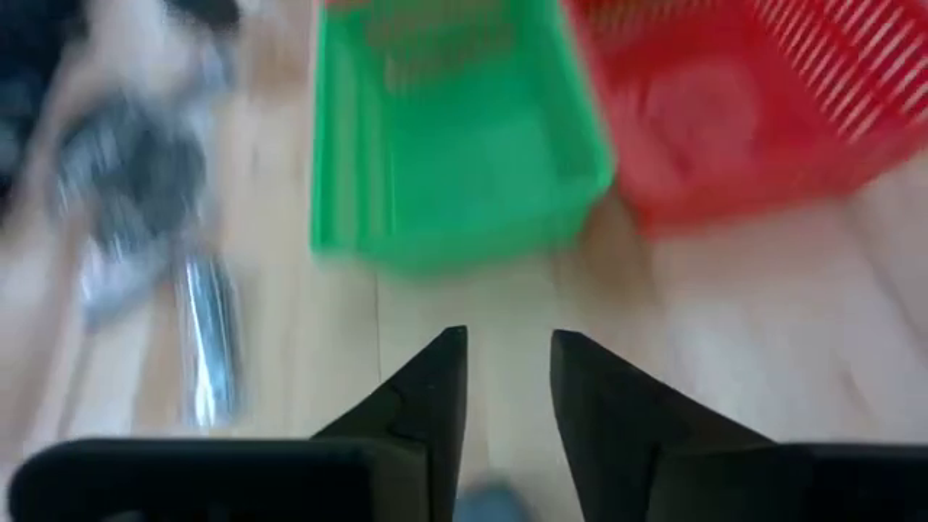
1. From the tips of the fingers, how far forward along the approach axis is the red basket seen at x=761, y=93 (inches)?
5.3 in
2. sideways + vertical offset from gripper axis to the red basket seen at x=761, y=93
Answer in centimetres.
Right by 12.8 cm, up by 5.4 cm
